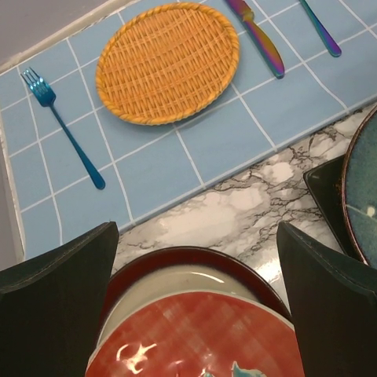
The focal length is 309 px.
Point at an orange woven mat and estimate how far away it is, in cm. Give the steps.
Pixel: (169, 59)
Opposite edges: (99, 96), (235, 31)
Apparent span = sqrt((235 - 99)**2 + (96 - 31)**2) = 151 px
Actual span ~ 17.6 cm
Depth = focal length * actual span / apparent span = 309 * 17.6 / 151 = 36.0 cm
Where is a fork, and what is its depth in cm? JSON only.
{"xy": [62, 126], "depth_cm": 38.4}
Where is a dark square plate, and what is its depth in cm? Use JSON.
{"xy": [325, 180], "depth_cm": 27.7}
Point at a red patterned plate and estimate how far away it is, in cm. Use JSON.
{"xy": [193, 331], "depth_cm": 25.0}
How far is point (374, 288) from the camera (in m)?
0.070
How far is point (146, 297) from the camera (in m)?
0.286
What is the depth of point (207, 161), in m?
0.328
